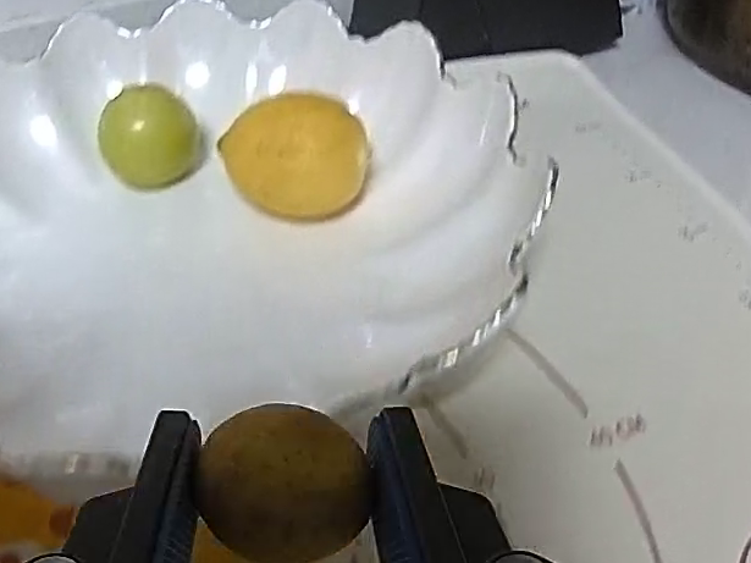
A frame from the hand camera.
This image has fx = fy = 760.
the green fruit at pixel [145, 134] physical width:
2 inches
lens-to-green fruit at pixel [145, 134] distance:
13 inches
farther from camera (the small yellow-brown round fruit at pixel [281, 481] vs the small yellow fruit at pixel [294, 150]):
The small yellow fruit
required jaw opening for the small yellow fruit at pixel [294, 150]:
2 inches
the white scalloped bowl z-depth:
12 inches
